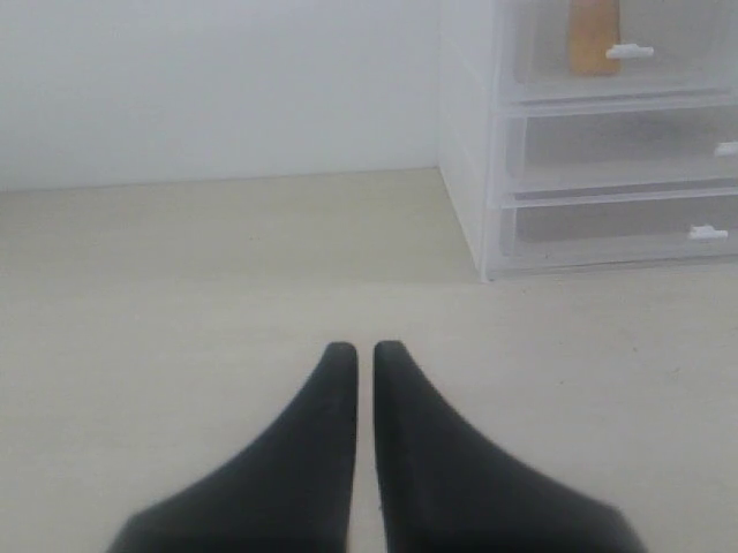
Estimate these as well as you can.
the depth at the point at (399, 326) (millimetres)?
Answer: Approx. 431 millimetres
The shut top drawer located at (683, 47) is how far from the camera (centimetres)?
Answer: Approx. 39.1 centimetres
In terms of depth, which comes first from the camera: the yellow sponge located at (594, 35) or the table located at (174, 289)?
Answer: The yellow sponge
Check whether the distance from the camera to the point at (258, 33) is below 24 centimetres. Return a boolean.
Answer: False
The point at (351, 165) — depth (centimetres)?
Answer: Approx. 68.0 centimetres
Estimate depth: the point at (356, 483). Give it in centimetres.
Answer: Approx. 31.6 centimetres
